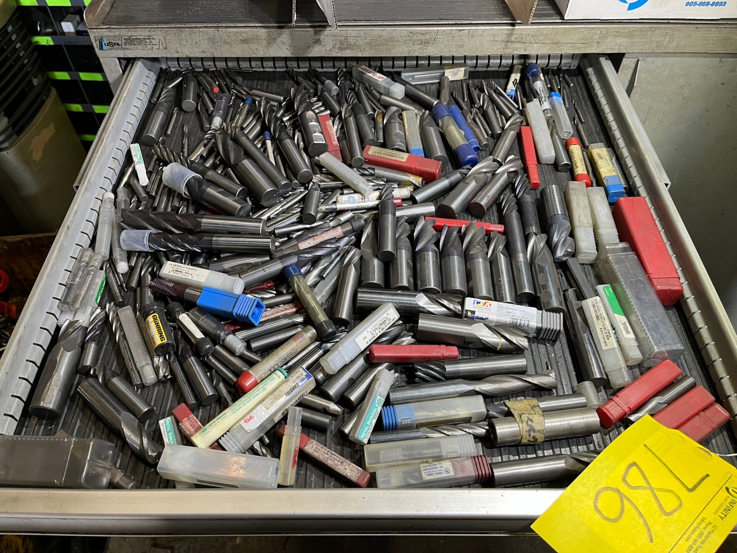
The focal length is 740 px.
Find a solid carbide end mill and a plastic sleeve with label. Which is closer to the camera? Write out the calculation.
Solid carbide end mill: at (544, 275), depth ≈ 74.5 cm
Plastic sleeve with label: at (218, 467), depth ≈ 61.6 cm
Depths: 61.6 < 74.5
Closer: plastic sleeve with label
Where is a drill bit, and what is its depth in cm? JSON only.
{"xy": [472, 387], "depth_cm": 67.7}
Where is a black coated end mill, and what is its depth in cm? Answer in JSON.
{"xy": [427, 258], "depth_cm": 75.6}
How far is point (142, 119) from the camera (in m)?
0.920
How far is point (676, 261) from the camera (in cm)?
74.6
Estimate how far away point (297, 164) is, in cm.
84.8
